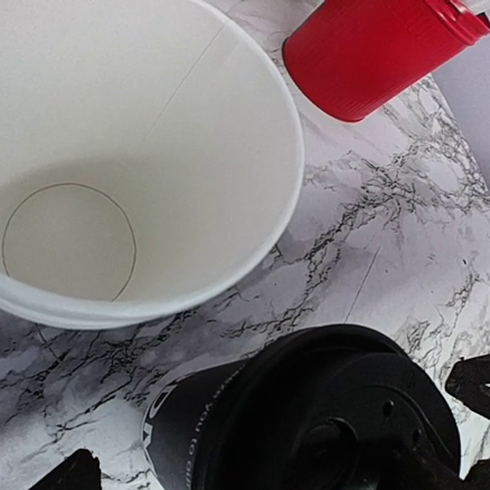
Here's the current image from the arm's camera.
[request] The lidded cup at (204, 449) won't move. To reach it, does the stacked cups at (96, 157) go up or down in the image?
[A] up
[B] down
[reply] B
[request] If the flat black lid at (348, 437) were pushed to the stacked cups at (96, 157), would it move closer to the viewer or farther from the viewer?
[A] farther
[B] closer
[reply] A
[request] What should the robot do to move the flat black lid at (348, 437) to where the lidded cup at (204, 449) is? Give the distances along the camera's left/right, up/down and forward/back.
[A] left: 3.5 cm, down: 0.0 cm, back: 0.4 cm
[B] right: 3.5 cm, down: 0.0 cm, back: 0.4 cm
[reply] A
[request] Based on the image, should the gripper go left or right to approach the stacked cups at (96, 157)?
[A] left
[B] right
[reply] A
